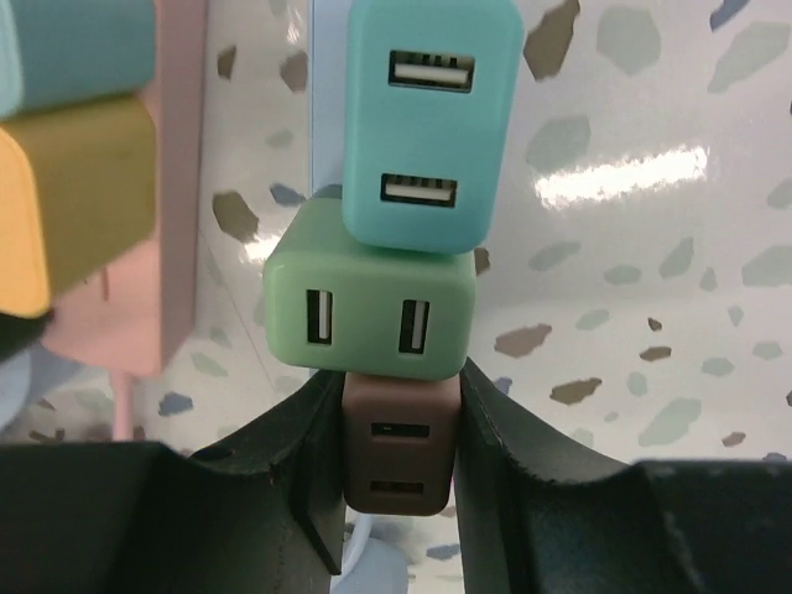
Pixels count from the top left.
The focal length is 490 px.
Seen from the wrist camera, the teal adapter located at (433, 64) is offset from the fingertips by 0.6 cm right.
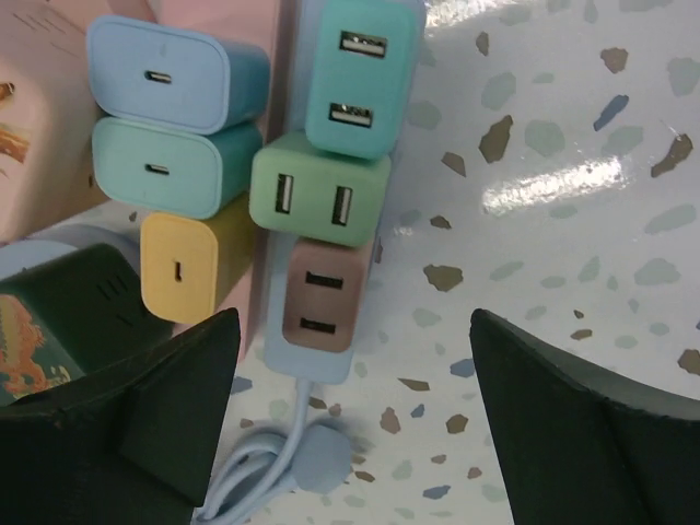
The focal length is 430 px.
Seen from the wrist camera, the teal adapter located at (183, 174) is offset from the fingertips by 5.4 cm left.
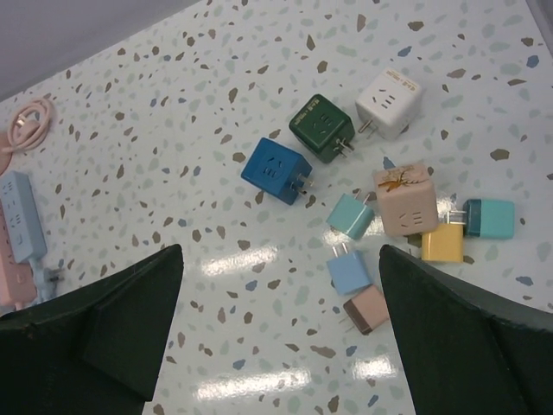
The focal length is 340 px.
Seen from the wrist camera, the teal plug located at (352, 216) is offset from the fingertips by 8.2 cm right.
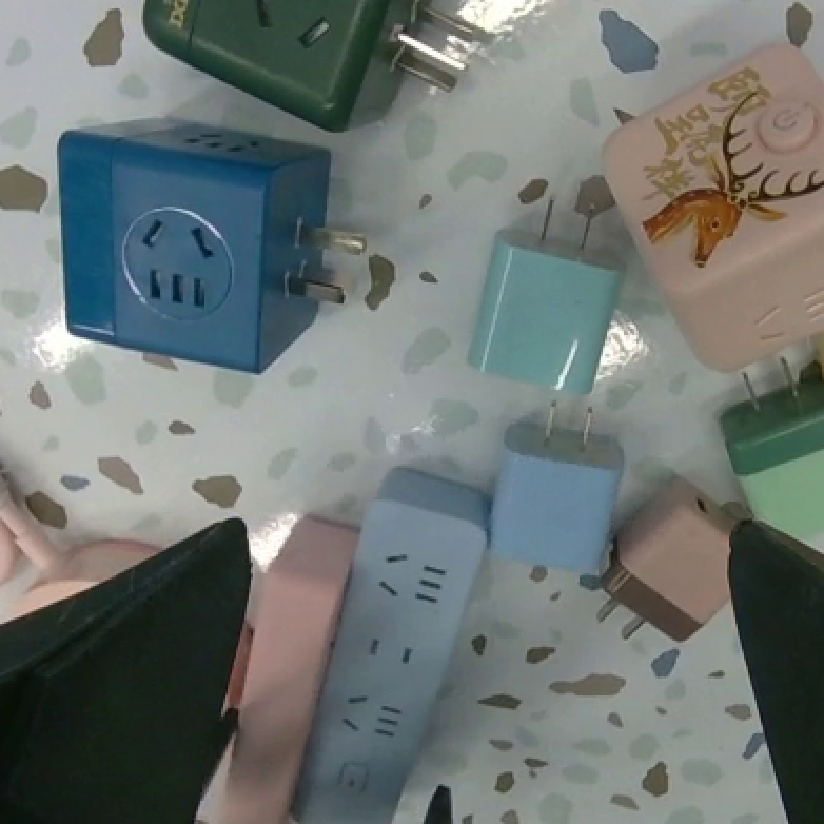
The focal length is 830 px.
Seen from the wrist camera, the blue cube plug located at (559, 477) is offset from the fingertips by 2.3 cm right.
